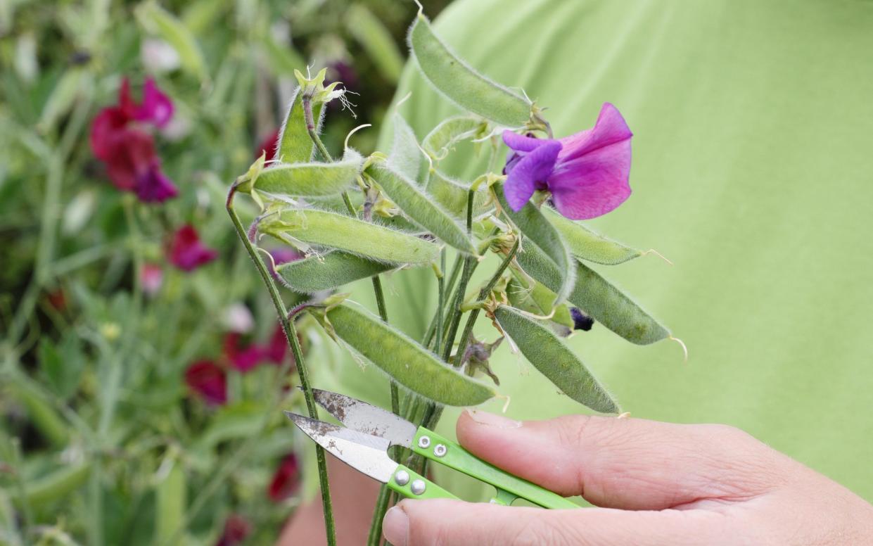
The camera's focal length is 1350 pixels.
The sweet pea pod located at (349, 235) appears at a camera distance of 34.3 centimetres.
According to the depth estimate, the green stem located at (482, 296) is 35.6 centimetres from the camera.
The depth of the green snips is 37.2 centimetres.
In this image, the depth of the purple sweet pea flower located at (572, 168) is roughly 34.5 centimetres.
